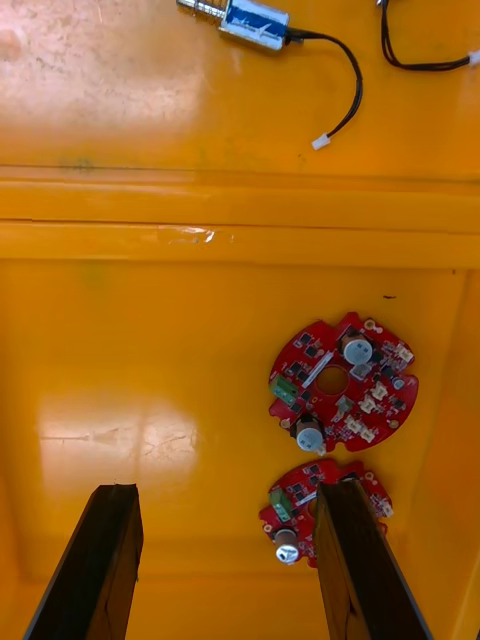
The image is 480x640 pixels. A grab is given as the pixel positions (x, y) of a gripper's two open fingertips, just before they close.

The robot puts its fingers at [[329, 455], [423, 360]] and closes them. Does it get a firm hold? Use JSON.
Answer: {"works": true}

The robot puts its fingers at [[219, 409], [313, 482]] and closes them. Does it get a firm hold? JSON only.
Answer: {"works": false, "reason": "misses"}

